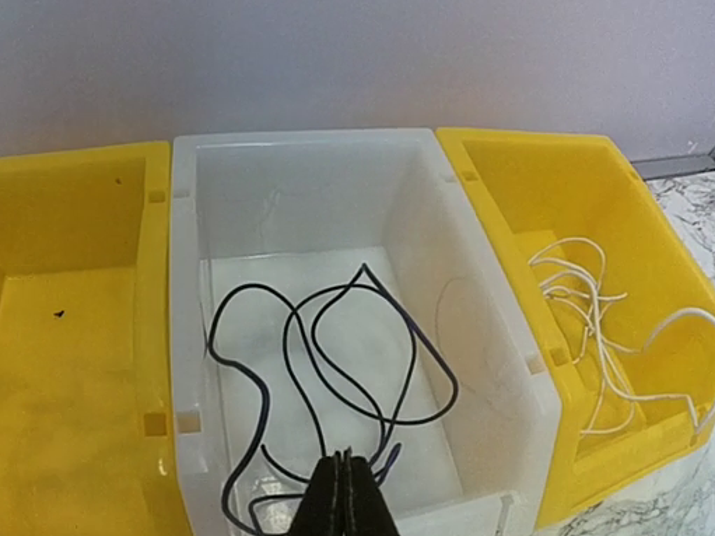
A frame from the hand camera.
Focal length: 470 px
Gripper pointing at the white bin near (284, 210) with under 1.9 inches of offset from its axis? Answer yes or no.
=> yes
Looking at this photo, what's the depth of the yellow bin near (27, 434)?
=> around 6.7 inches
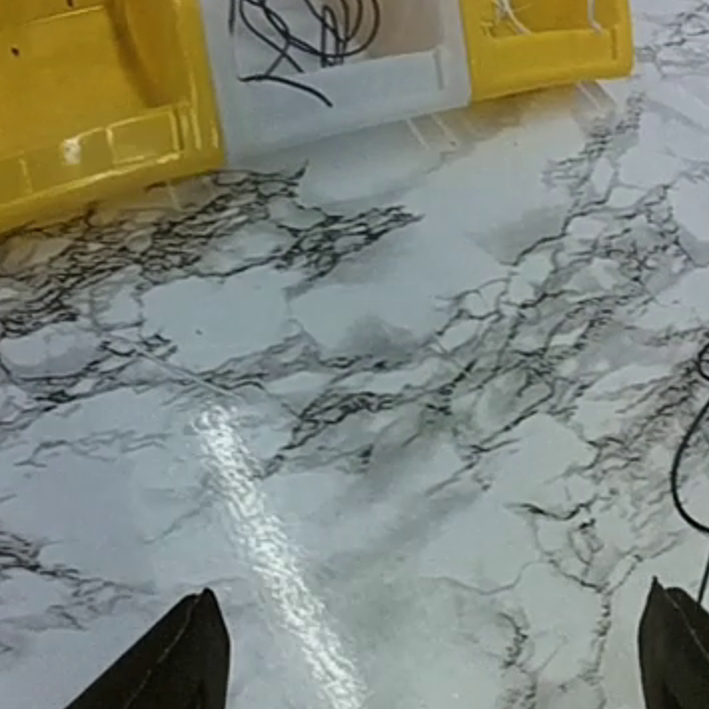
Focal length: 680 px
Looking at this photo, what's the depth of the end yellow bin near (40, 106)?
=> around 11.1 inches
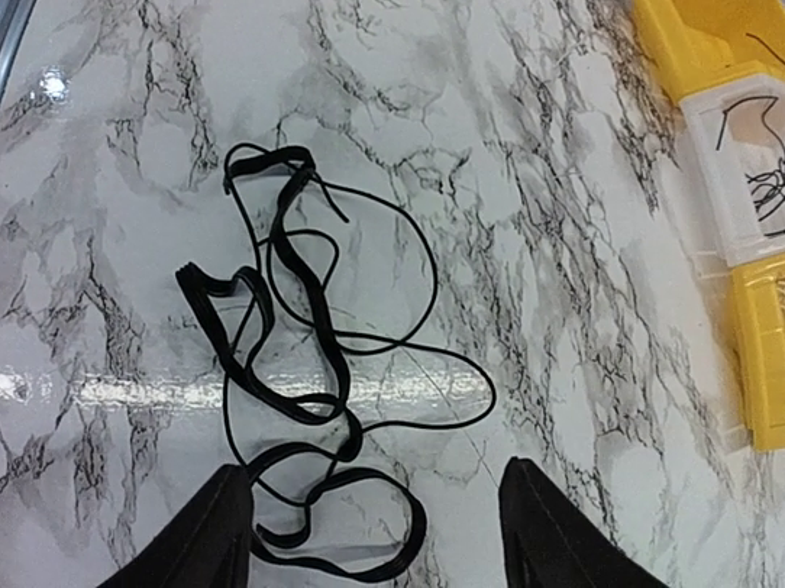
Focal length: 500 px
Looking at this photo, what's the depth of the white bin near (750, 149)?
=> around 13.5 inches
